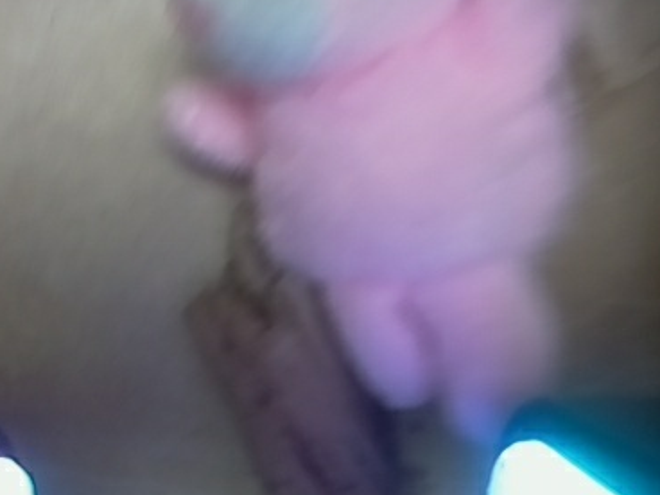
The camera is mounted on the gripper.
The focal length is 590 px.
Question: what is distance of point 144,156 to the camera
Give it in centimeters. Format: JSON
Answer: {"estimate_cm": 8.9}

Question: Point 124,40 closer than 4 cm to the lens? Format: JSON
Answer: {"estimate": false}

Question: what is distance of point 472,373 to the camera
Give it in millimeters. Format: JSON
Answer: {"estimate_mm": 78}

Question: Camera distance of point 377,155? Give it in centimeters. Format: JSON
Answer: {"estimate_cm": 6.8}

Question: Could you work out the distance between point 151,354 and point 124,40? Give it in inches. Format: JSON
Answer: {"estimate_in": 2.0}

